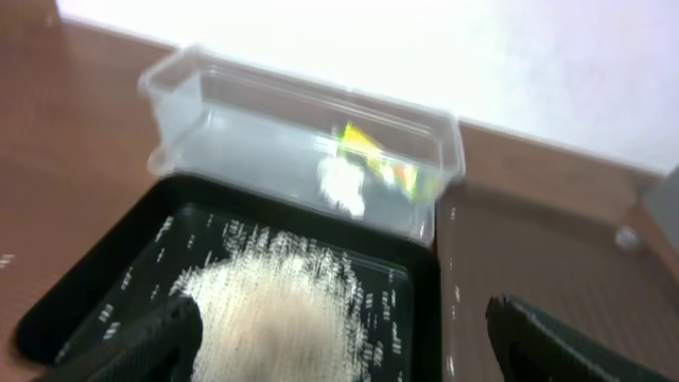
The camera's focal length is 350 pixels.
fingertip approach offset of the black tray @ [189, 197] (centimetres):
23
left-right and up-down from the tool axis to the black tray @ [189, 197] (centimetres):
left 15; down 8
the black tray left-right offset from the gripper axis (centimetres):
left 15
